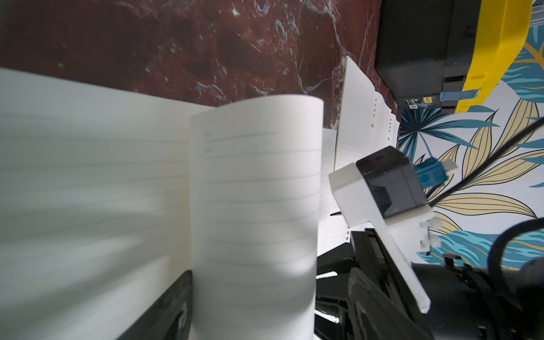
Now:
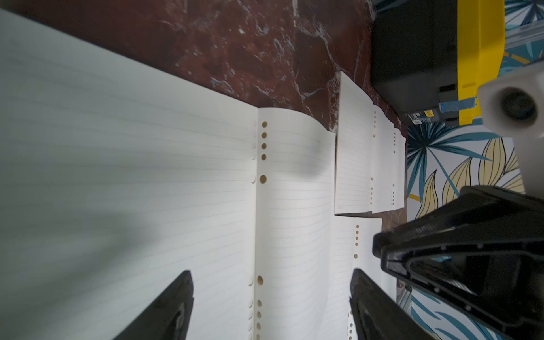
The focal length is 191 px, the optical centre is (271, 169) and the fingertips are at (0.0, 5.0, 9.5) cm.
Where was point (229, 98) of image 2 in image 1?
[220, 108]
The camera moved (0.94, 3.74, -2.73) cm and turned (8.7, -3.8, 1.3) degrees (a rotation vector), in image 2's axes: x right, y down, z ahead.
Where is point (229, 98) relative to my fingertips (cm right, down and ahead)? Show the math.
Match in image 1: (220, 108)
Lens distortion: small
Corrected for the turn = (220, 108) rotated by (-8.7, 3.8, -1.3) degrees = (234, 140)
Disparity in y = 140 − 98 = 42 px
Pixels from centre = 140 − 169 = -29 px
Depth = (focal length × move down − pixels from centre × move ahead) ÷ disparity = (191 × 3.74 − (-29) × (-2.73)) ÷ 42 = (714.34 − 79.17) ÷ 42 = 635.17 ÷ 42 = 15.1 cm
Right of the camera ≈ -3.3 cm
Down from the camera ≈ -5.3 cm
From the fingertips = (right, down, depth) − fingertips = (-3.3, -5.3, 15.1) − (0.0, 5.0, 9.5) = (-3.3, -10.3, 5.6) cm
Between the fingers? no
